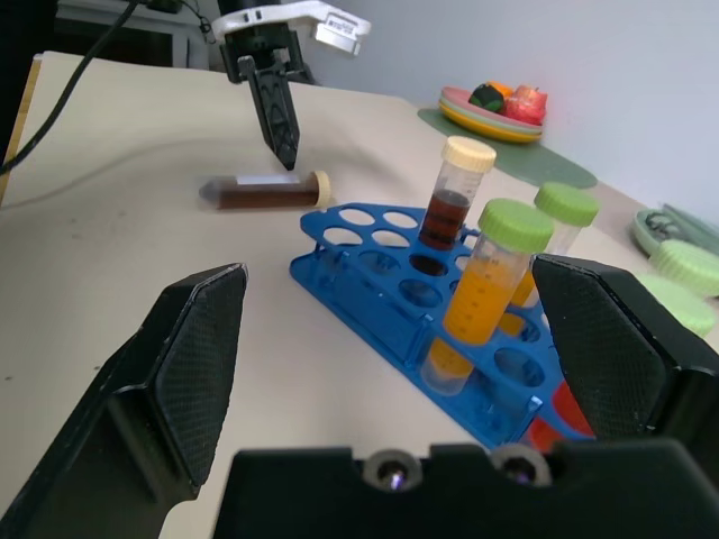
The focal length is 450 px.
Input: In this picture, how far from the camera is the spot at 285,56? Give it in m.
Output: Somewhere near 0.348 metres.
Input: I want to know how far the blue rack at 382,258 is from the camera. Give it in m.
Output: Depth: 0.302 metres.
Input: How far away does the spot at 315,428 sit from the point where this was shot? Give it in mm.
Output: Around 223 millimetres.
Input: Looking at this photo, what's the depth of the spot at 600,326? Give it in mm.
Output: Roughly 76 millimetres.
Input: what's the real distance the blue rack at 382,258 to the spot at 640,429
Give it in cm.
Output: That's roughly 23.9 centimetres.
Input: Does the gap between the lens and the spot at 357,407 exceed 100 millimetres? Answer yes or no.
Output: Yes
